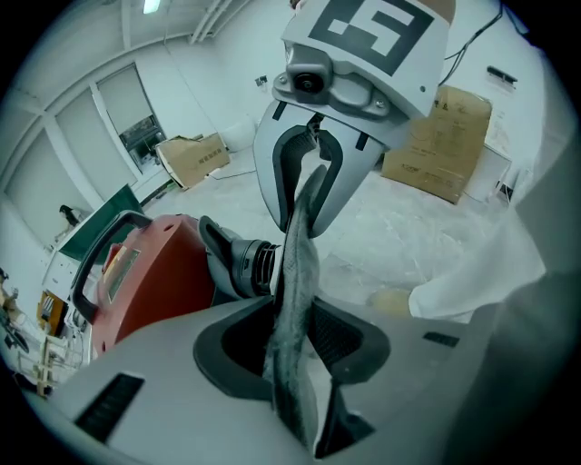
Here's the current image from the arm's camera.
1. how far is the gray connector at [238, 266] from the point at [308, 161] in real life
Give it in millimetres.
1294
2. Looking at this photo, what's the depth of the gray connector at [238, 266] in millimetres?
126
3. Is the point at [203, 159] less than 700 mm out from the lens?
nope
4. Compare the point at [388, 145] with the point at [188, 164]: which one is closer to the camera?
point at [388, 145]
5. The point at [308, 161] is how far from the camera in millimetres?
1200
